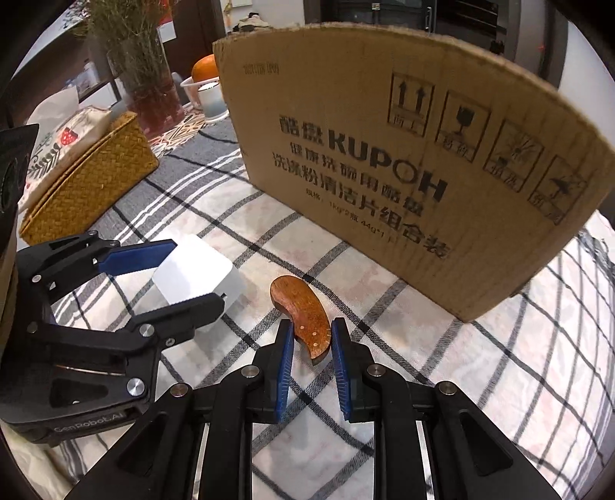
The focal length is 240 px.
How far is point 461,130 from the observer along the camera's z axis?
0.203 ft

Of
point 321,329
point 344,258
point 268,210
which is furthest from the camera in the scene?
point 268,210

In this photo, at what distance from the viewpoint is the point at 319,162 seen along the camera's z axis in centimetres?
13.2

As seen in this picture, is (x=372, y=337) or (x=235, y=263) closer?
(x=372, y=337)

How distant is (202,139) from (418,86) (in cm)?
34.8

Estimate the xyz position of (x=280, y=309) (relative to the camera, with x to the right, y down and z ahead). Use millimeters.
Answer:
(-17, 25, 130)

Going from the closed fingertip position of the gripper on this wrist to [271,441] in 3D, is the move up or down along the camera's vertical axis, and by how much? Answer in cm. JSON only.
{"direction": "down", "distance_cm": 6.9}

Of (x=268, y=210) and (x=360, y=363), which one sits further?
(x=268, y=210)

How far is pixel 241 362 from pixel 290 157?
13.9cm

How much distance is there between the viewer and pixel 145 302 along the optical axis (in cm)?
16.5

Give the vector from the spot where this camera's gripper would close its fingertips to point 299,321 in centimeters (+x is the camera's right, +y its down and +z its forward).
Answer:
(-0.7, -0.7, -1.0)

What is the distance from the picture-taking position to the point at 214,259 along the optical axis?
0.425 ft

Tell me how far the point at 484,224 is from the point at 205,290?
0.141m

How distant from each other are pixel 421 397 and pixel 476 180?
0.082 metres

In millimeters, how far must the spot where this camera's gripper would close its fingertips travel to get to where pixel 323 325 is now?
14

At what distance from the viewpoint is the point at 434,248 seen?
11.6cm

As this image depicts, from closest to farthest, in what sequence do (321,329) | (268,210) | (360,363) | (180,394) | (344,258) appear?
1. (180,394)
2. (360,363)
3. (321,329)
4. (344,258)
5. (268,210)

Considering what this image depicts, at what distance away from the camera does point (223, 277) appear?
12.2cm

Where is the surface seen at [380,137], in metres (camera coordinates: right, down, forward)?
(0.030, -0.056, 0.091)

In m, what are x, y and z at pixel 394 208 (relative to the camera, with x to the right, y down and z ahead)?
(0.044, -0.030, 0.118)

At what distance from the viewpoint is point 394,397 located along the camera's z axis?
63 millimetres

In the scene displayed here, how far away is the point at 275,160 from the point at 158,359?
0.488ft

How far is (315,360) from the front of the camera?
0.115m

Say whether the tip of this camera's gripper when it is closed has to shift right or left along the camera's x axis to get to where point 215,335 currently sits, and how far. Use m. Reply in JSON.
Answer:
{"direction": "left", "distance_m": 0.068}

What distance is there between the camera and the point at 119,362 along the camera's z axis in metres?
0.065

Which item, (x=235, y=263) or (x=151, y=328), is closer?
(x=151, y=328)

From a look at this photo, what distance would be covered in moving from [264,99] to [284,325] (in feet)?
0.433
